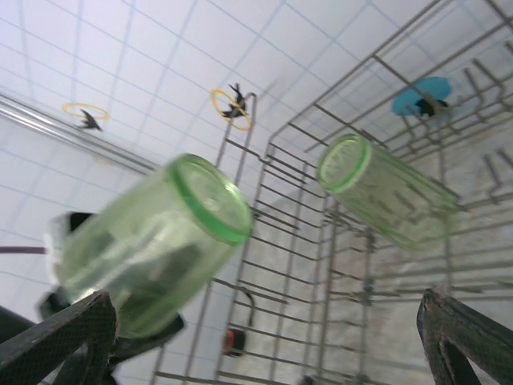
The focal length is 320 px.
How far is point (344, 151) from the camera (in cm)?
30.3
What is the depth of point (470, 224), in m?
0.35
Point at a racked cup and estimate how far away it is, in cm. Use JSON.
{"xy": [389, 196], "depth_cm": 28.9}
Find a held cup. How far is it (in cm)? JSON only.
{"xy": [152, 241], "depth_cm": 16.0}
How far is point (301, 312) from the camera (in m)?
0.55
